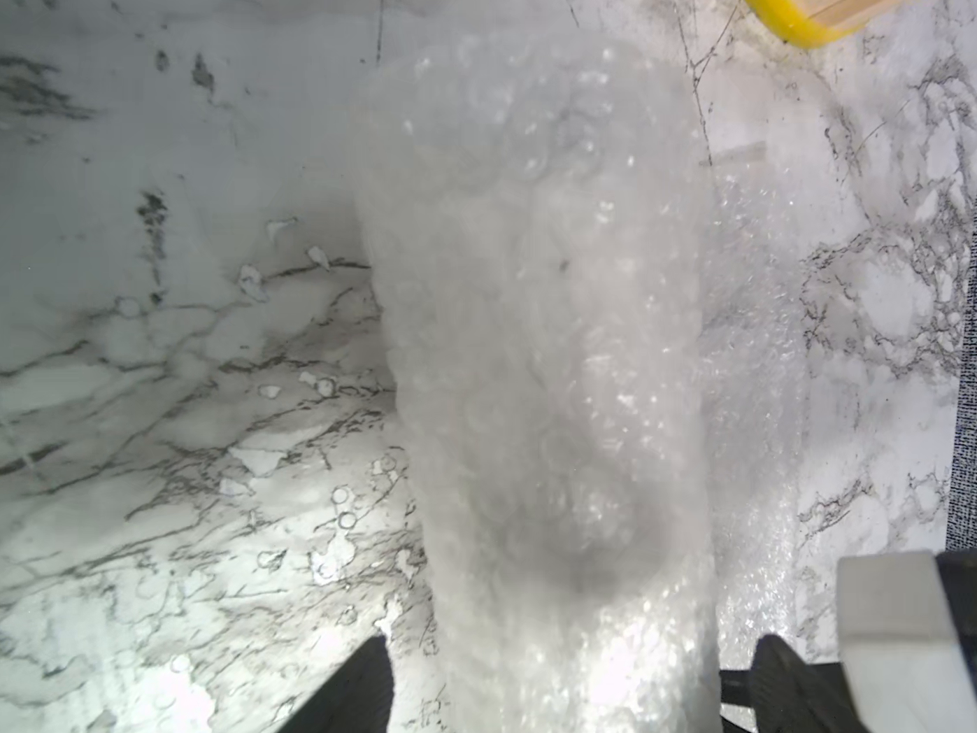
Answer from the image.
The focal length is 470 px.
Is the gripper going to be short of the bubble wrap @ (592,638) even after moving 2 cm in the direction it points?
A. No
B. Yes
A
